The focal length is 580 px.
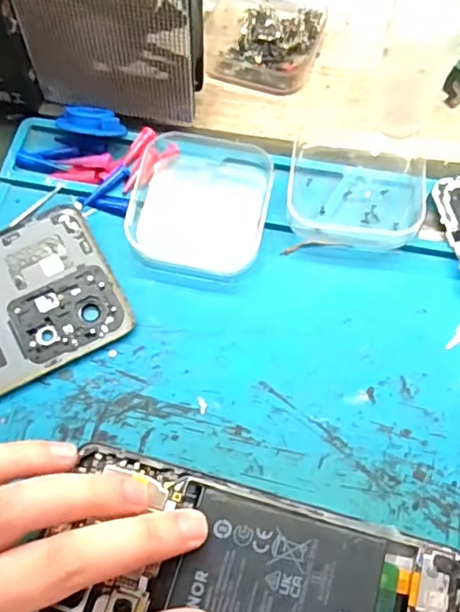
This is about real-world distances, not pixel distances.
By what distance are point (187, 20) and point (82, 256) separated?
0.111m

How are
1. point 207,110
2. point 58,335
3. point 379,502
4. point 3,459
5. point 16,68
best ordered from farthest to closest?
point 207,110, point 16,68, point 58,335, point 379,502, point 3,459

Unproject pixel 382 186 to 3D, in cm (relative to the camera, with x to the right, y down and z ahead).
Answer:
(7.4, -5.8, 29.1)

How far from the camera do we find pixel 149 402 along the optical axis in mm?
247

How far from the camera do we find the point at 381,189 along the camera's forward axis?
0.951 feet

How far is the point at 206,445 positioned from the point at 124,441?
0.114 feet

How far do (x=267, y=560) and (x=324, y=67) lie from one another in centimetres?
26.6

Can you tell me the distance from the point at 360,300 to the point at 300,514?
103 mm

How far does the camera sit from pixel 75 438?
241 millimetres

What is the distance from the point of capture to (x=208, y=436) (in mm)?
240

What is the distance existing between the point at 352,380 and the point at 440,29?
158 mm

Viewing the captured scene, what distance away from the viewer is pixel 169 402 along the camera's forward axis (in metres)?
0.247

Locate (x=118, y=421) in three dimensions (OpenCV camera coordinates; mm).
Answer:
(-48, 50, 244)

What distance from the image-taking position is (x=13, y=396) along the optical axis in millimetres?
247

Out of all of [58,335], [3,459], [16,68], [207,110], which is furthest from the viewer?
[207,110]

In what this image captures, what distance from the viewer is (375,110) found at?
0.313 meters

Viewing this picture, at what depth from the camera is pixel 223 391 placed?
0.819 feet

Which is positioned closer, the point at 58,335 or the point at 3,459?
the point at 3,459

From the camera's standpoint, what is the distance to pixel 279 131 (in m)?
0.317

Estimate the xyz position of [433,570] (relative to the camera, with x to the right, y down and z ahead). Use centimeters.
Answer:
(7.6, 10.0, 20.9)

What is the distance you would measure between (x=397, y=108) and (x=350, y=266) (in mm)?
89

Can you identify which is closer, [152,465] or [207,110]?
[152,465]
